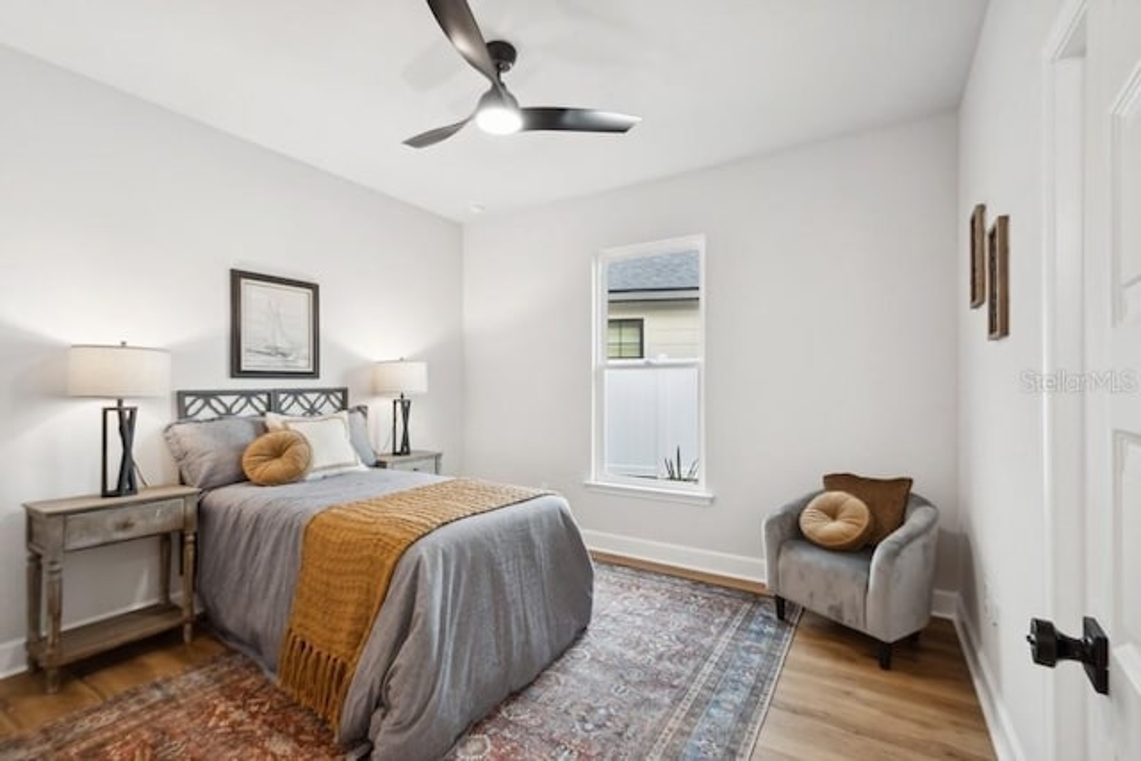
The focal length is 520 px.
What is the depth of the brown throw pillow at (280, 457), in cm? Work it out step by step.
Edge pixels: (241, 458), (312, 458)
Actual span ≈ 37.5 cm
Span in pixels = 312 - 241 = 71 px
Distance = focal length × actual span / span in pixels = 520 × 37.5 / 71 = 274.6 cm
